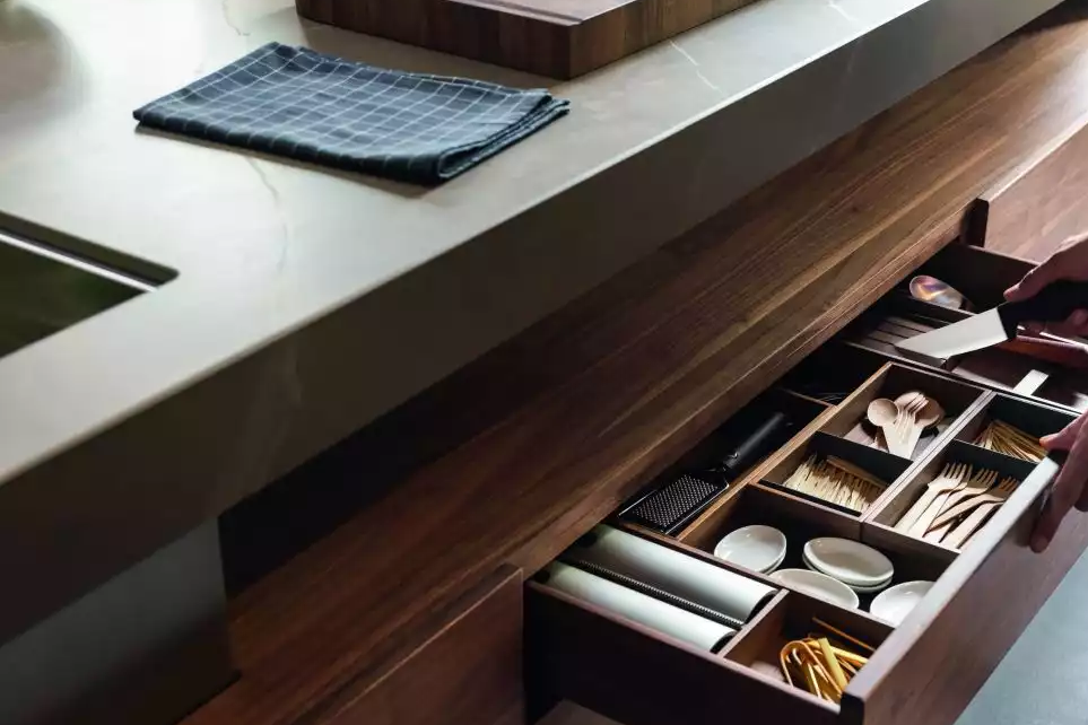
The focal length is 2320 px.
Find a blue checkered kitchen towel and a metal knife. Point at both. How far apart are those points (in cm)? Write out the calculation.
Blue checkered kitchen towel: at (353, 115), depth ≈ 195.1 cm
Metal knife: at (1012, 317), depth ≈ 253.2 cm
Gap in the image plane ≈ 65.6 cm
Depth gap = 253.2 - 195.1 = 58.1 cm
Distance = sqrt(gap in the image plane^2 + depth gap^2) = sqrt(65.6^2 + 58.1^2) = 87.6 cm
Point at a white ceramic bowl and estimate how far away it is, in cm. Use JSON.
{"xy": [849, 562], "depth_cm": 222.1}
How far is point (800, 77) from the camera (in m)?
2.14
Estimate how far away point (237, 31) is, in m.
2.15
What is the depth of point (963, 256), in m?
2.69
